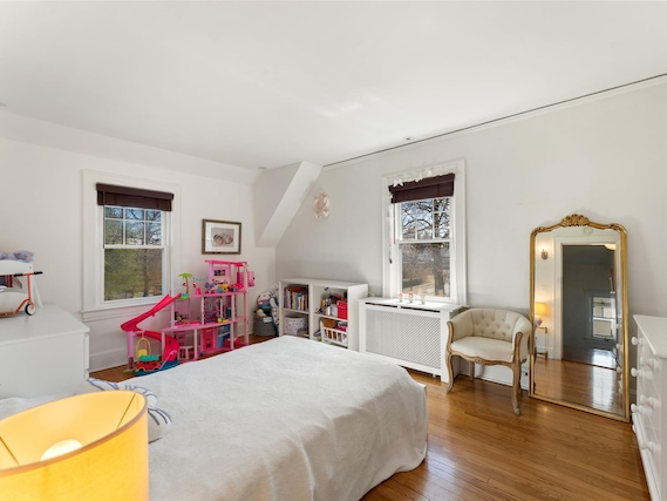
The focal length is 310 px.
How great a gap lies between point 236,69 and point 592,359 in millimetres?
3508

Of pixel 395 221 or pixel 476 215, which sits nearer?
pixel 476 215

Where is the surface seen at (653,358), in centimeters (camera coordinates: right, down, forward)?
(168, 57, 159)

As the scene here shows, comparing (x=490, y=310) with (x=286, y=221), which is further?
(x=286, y=221)

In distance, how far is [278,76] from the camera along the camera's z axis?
2.21m

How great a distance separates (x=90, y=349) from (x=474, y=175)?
14.9ft

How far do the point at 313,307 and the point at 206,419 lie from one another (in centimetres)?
280

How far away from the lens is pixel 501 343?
272 centimetres

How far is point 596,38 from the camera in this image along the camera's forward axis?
5.80ft

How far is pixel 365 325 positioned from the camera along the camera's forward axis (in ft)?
12.1

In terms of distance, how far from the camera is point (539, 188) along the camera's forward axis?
2.77 meters

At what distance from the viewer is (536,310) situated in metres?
2.73

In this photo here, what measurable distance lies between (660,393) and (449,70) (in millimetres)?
2160

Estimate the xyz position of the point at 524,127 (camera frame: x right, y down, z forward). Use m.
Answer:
(1.77, -1.14, 2.84)

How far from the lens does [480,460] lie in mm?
1899

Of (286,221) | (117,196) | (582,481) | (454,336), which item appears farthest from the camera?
(286,221)

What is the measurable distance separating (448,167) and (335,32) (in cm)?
203

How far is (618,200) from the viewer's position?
7.91 ft

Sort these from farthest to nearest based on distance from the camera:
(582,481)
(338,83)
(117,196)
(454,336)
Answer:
1. (117,196)
2. (454,336)
3. (338,83)
4. (582,481)

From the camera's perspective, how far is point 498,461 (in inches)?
74.0

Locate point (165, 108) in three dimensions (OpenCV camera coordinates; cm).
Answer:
(-140, -119, 270)

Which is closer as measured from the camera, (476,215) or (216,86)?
(216,86)

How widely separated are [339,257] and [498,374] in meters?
2.34
